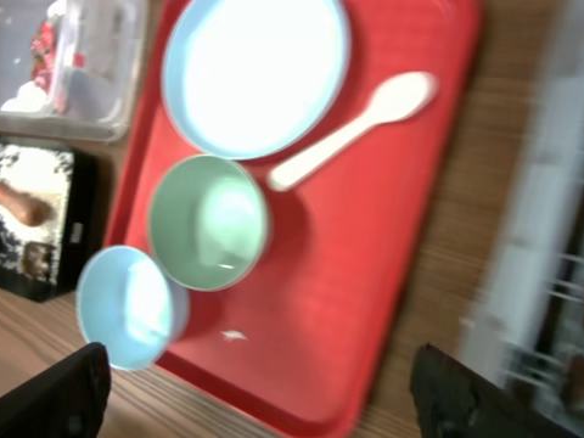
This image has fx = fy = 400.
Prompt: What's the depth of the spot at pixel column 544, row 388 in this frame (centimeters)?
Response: 28.8 centimeters

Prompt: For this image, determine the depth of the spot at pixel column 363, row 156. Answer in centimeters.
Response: 34.3 centimeters

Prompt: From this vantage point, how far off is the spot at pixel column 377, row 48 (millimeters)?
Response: 339 millimeters

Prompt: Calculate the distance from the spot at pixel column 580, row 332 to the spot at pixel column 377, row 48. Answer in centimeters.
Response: 26.2 centimeters

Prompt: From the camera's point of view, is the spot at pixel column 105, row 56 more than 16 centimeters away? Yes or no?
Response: yes

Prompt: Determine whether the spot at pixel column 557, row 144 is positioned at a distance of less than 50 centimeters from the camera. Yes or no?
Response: yes

